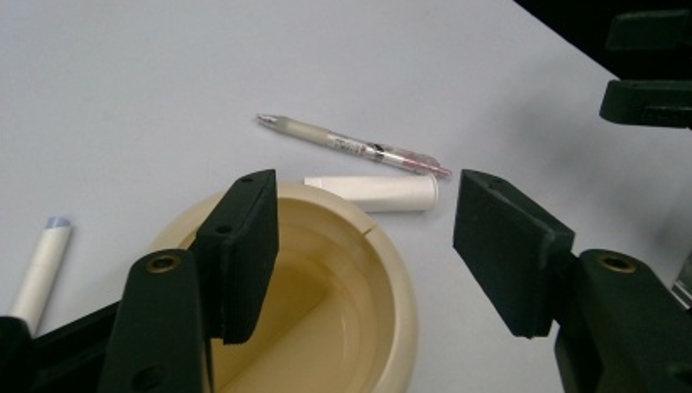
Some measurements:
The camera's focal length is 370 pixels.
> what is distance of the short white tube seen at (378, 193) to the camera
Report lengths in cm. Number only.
24.0
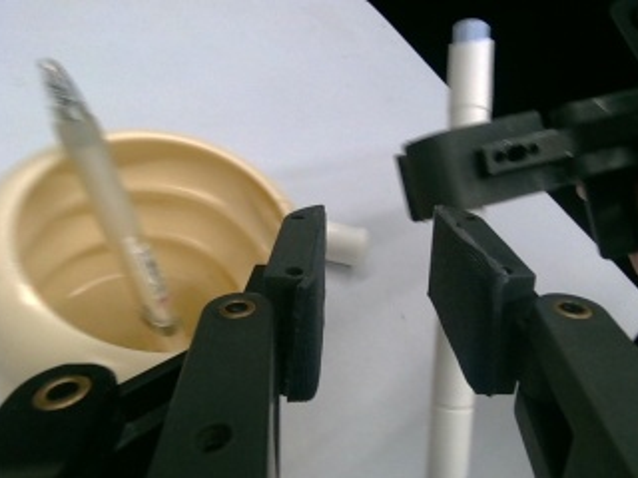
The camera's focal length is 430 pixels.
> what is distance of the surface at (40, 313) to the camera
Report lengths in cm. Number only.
10.8
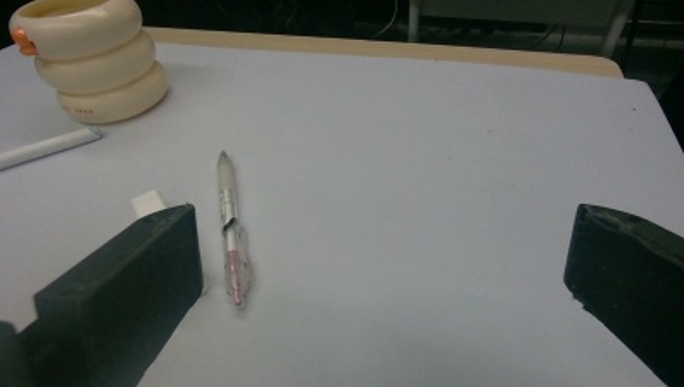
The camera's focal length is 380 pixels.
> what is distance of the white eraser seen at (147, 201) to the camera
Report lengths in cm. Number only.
25.4
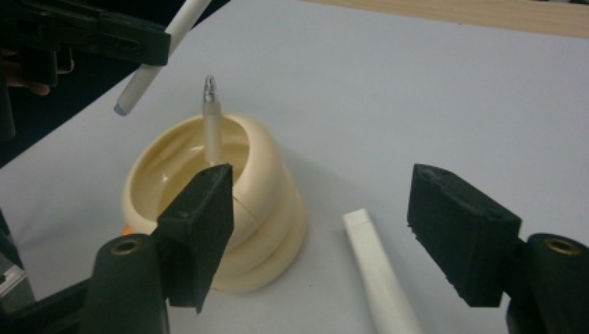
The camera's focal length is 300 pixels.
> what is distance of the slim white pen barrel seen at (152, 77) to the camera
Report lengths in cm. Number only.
22.5
